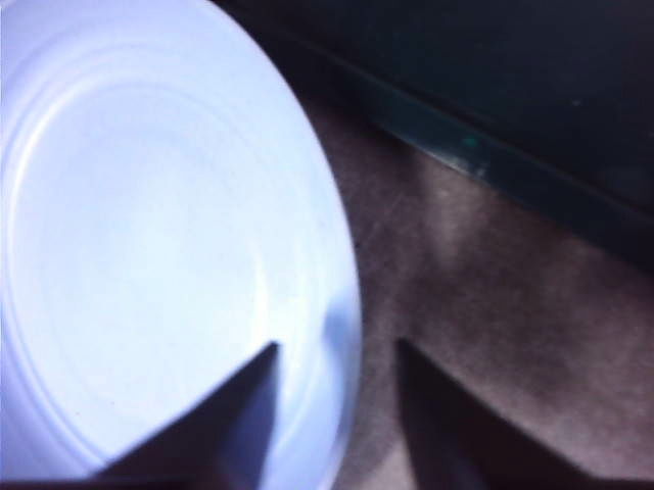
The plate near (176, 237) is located 6 centimeters from the end effector's fingertips.
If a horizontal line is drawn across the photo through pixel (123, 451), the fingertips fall above it.
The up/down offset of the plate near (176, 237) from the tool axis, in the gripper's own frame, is 2 centimeters up.
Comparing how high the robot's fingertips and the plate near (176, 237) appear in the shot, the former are lower.
